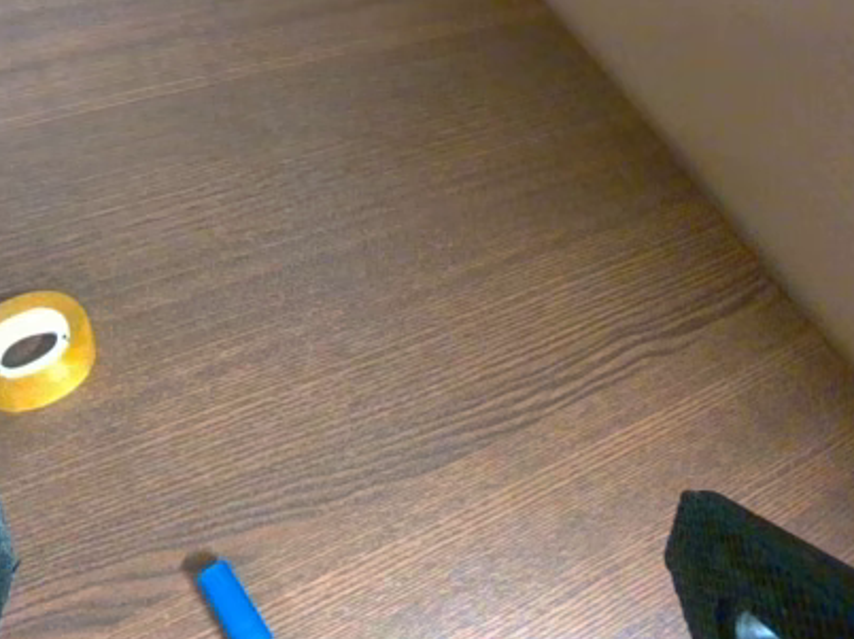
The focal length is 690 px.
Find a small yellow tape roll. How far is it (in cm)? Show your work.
Location: (22, 387)
Edges: (2, 301), (52, 402)
Size in pixels = √((52 - 2)² + (402 - 301)²) = 113 px
Actual size ≈ 5.4 cm
Distance from the camera = focal length · actual size / size in pixels = 690 · 5.4 / 113 = 33.0 cm
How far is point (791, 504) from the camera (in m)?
0.36
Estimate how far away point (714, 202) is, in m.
0.47
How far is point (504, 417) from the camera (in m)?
0.36
